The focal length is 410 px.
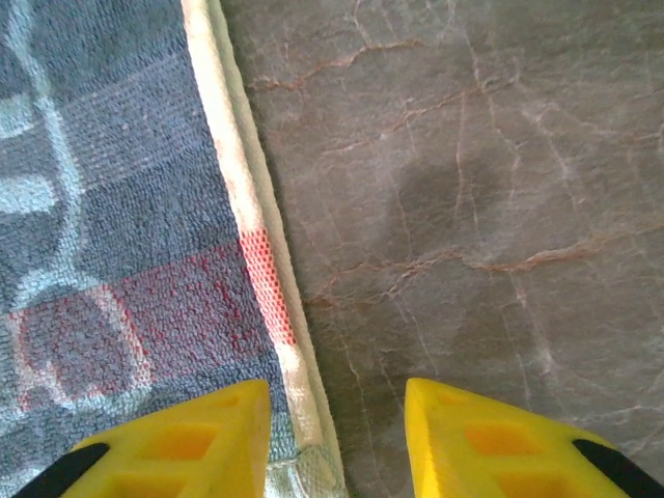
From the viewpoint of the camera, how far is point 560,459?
5.9 centimetres

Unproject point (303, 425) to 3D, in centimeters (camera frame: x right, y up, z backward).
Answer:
(-0.8, -4.5, -10.1)

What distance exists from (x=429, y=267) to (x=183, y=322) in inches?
2.64

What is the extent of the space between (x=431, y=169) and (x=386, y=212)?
0.014 metres

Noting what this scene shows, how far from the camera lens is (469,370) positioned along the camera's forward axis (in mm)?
96

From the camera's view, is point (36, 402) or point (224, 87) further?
point (36, 402)

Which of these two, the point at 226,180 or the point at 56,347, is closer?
the point at 226,180

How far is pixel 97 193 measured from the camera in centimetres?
11.4

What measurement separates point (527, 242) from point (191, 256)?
0.080 metres

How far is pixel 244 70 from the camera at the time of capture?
102 mm

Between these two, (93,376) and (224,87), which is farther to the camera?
(93,376)

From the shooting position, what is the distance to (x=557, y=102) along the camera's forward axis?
8.7 cm

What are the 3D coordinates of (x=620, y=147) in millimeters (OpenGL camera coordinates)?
(60, 21, -85)

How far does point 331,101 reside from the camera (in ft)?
0.321

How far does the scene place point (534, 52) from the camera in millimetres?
87

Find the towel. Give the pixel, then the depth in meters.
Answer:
[105,208], 0.107 meters

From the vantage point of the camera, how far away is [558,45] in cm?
8.6

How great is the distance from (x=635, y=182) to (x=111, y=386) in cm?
14.4
